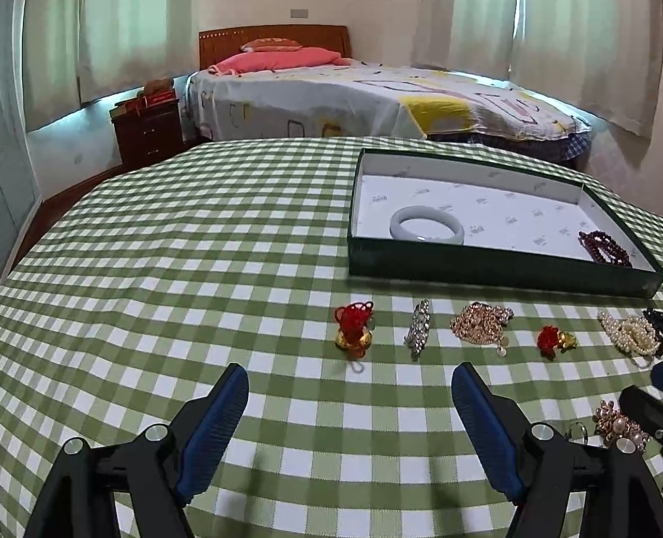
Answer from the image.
**Question:** Please determine whether point <410, 97> is closer to the camera than point <603, 253>. Return JSON.
**Answer:** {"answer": false}

**Question:** Estimate, in the real 3D scene, the distance from point <593, 98> to point <367, 384>. Give it in centimeters. Return JSON.
**Answer:** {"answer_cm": 186.6}

**Question:** What's the depth of point <443, 492> in this frame? Give it in centimeters. Return JSON.
**Answer:** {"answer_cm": 11.7}

**Question:** Please determine whether point <174, 220> is closer to the camera than point <91, 410>. Return JSON.
**Answer:** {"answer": false}

